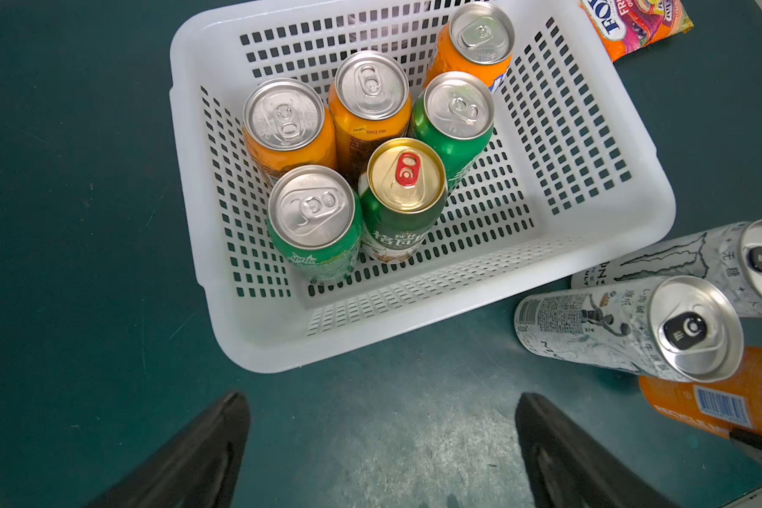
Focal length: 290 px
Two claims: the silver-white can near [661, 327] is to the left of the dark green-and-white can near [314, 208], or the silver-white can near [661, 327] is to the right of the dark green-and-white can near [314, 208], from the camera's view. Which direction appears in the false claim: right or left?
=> left
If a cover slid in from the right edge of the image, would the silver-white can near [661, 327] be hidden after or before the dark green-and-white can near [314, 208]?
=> before
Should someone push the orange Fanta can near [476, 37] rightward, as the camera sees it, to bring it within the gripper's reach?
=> no
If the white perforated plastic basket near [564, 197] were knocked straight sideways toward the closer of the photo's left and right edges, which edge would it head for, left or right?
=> right
